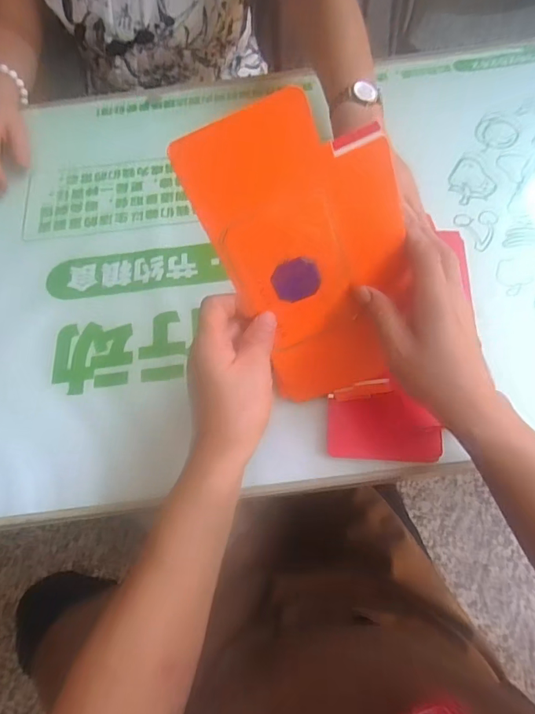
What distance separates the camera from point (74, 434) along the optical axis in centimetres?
43.8

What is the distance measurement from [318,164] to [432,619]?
46.9 centimetres

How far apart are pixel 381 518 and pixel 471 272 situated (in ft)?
1.073

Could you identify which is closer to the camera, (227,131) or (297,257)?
(227,131)

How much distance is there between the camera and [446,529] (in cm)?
103.5

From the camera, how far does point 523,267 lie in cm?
49.0

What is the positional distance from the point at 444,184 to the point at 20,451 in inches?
22.33

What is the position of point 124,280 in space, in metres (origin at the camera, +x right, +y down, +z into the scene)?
(-0.168, -0.089, 0.512)

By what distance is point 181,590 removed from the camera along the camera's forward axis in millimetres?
315

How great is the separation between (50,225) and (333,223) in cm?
39.8

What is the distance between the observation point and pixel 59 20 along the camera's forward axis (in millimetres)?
663

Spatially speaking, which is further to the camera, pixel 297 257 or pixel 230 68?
pixel 230 68

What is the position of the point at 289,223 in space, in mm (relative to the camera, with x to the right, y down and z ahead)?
(16, -98, 319)

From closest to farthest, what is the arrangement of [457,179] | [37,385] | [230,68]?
[37,385] → [457,179] → [230,68]

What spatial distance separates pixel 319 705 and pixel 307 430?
8.34 inches

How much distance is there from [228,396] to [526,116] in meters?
0.548

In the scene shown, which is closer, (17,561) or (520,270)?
(520,270)

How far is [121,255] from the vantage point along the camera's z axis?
0.527m

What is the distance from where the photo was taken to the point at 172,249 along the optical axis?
525 millimetres

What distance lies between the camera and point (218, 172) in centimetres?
28.6

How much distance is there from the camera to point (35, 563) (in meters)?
1.061

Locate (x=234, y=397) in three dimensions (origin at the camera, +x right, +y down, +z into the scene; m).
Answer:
(-0.025, 0.030, 0.324)

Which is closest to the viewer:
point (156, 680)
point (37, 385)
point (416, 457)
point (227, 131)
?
point (227, 131)
